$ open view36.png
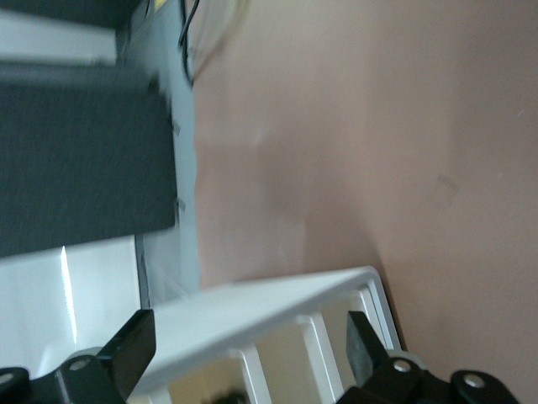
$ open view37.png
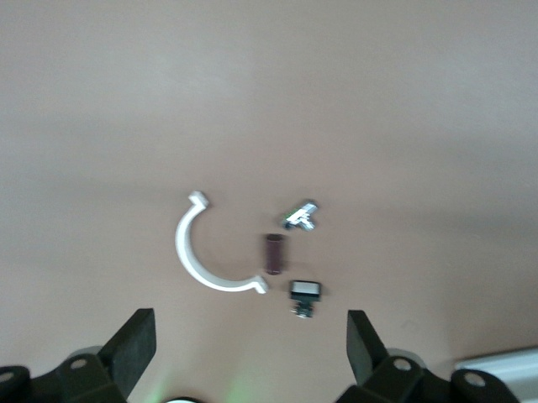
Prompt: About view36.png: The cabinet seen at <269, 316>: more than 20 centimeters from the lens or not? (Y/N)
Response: Y

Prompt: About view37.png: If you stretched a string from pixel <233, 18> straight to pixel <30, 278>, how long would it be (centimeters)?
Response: 61.1 centimeters

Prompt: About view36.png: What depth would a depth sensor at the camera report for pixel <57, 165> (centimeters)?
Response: 234.5 centimeters

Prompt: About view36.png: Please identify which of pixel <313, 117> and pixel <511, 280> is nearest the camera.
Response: Pixel <511, 280>

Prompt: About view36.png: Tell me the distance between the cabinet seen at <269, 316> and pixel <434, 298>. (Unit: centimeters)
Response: 15.4 centimeters

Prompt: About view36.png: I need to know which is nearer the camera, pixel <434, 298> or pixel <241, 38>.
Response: Pixel <434, 298>

